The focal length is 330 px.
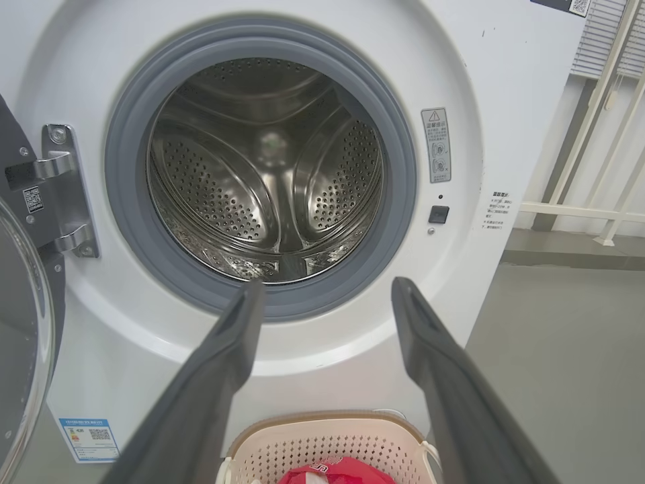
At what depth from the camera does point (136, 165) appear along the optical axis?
1.066 ft

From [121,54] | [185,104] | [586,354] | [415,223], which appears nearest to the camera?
[121,54]

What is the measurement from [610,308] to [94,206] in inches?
57.10

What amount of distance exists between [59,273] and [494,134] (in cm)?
45.8

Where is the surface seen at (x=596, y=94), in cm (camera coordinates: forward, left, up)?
(119.8, -105.6, 56.8)

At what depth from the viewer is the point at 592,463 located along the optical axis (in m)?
0.589

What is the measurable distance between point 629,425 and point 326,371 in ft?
2.363

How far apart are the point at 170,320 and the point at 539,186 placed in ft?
5.153

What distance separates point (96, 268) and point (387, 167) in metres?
0.346

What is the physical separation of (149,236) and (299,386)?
282 mm

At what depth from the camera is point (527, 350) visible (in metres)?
0.876

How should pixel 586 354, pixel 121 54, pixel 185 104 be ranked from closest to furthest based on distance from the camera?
pixel 121 54 → pixel 185 104 → pixel 586 354

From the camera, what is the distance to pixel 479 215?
380 mm

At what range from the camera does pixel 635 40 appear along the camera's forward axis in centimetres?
108.8

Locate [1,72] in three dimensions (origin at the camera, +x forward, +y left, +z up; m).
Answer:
(0.255, 0.265, 0.140)

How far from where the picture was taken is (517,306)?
1062 mm

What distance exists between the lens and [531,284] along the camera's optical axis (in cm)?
119.4

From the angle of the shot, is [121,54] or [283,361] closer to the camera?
[121,54]

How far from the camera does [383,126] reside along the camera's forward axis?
335 millimetres

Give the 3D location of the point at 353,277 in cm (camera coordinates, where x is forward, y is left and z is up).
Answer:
(42.1, -3.9, -4.6)

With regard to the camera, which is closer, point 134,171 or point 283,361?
point 134,171

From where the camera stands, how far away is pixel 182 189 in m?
0.652
